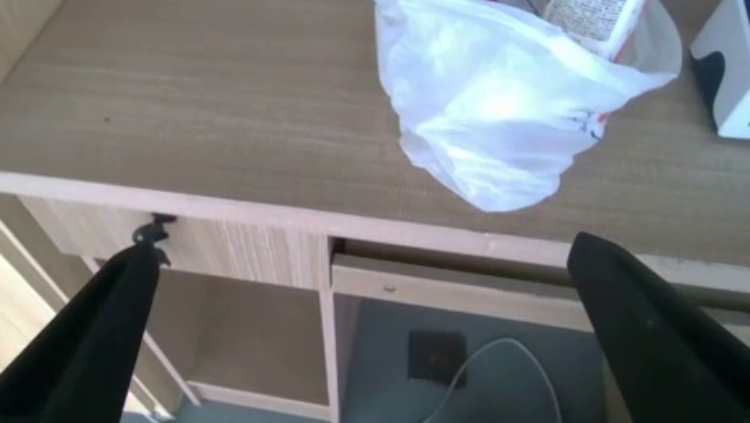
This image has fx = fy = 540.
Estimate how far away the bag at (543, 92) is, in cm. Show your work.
True size ≈ 16.9 cm
Edges: (387, 92), (644, 92)
Size in pixels = 644 − 387 = 257 px
Distance from the camera = focal length × true size / size in pixels = 540 × 16.9 / 257 = 35.5 cm
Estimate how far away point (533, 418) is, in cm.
100.4
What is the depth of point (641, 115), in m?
0.421
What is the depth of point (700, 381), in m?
0.085
